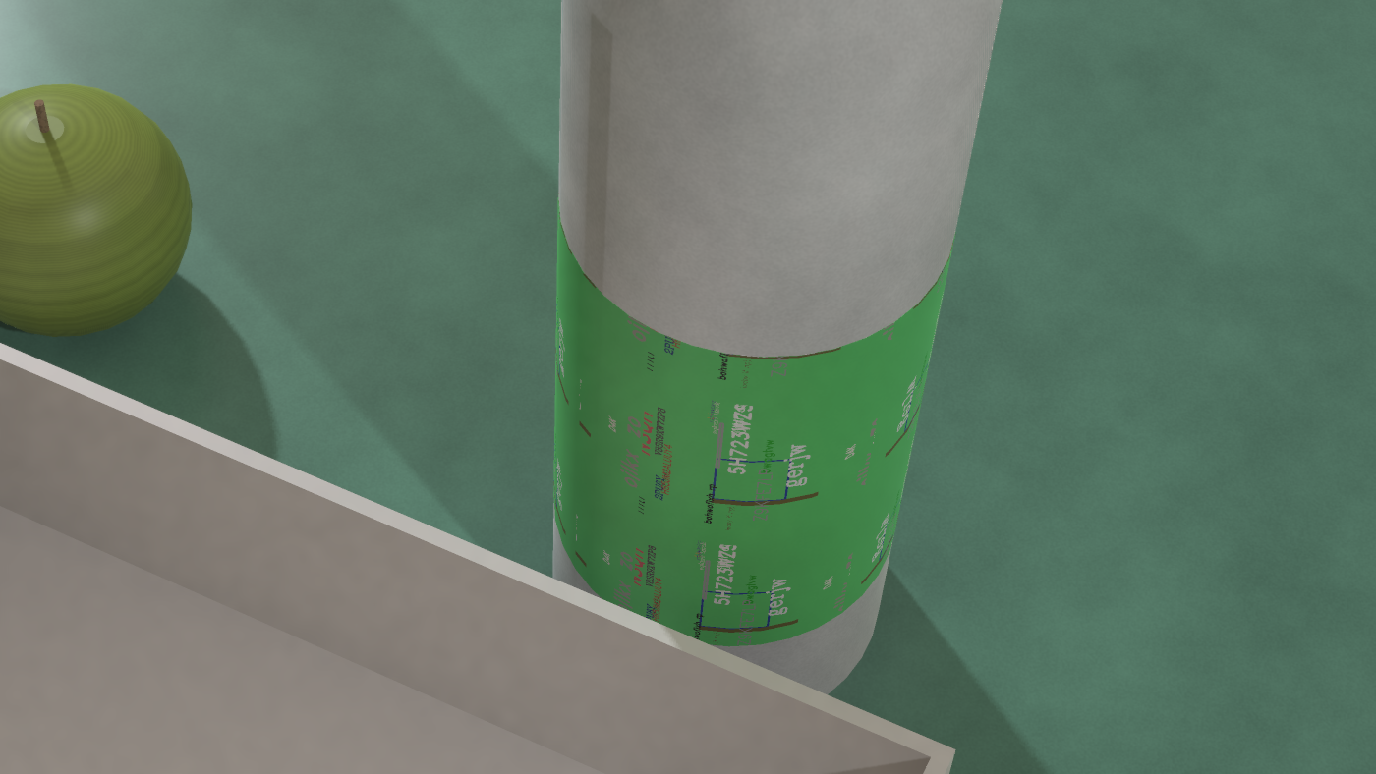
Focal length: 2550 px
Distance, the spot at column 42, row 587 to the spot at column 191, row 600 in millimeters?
approximately 39 millimeters
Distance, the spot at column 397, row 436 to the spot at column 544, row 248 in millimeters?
approximately 80 millimeters
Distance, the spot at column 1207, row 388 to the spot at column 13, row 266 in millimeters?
approximately 336 millimeters
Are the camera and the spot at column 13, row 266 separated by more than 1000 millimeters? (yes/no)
no
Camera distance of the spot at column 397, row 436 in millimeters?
approximately 710 millimeters
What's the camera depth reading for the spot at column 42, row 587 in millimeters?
approximately 671 millimeters
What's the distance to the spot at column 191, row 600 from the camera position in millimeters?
approximately 671 millimeters
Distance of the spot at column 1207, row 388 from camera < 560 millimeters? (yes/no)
no
